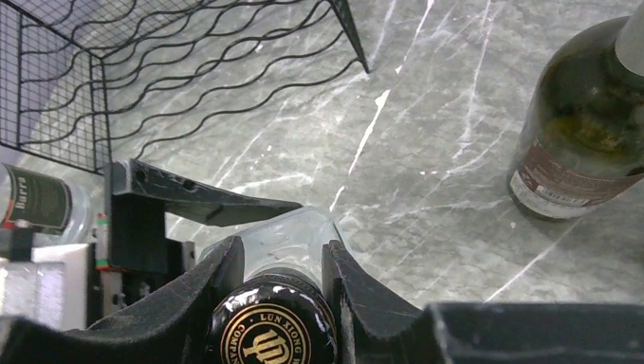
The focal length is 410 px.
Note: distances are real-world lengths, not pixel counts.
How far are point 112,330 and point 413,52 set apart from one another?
0.435 m

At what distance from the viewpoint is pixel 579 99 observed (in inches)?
7.75

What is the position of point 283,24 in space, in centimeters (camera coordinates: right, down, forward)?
(-4.8, -19.4, 51.0)

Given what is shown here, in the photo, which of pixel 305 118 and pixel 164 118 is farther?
pixel 164 118

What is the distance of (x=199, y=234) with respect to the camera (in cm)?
47.6

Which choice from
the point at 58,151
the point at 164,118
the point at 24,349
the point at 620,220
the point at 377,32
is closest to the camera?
the point at 24,349

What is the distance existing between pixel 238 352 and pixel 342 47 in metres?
0.430

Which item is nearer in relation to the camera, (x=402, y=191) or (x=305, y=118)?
(x=402, y=191)

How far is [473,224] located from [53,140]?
0.563 metres

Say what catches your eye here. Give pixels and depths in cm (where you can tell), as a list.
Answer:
- black cap (269, 352): 9.6 cm
- clear bottle (6, 200)
- dark green bottle (598, 115): 19.4 cm

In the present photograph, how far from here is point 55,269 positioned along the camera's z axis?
166 mm

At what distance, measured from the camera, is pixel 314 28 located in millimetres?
494

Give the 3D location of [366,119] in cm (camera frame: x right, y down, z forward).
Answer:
(4.7, -6.6, 44.5)

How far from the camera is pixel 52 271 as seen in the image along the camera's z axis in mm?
165

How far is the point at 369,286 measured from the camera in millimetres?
96

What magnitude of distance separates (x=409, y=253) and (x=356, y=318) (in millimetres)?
334

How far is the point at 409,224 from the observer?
0.404 m

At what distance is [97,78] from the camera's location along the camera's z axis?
1.960ft
